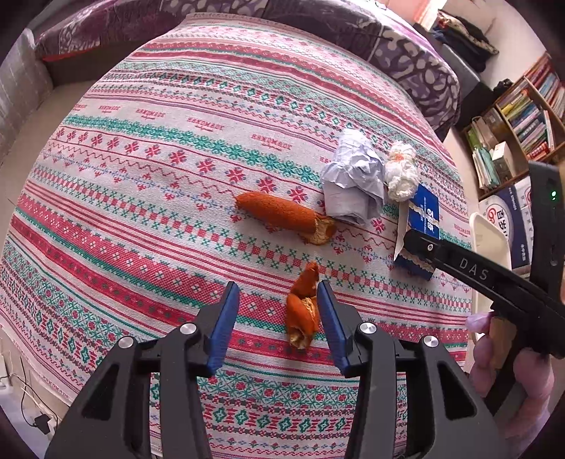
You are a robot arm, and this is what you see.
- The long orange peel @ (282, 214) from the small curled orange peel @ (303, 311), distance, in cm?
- 7.1 cm
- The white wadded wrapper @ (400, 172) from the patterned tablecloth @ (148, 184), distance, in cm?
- 23.2 cm
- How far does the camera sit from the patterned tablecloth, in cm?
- 16.1 cm
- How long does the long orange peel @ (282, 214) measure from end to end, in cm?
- 8.1 cm
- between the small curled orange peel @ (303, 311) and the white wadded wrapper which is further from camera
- the white wadded wrapper
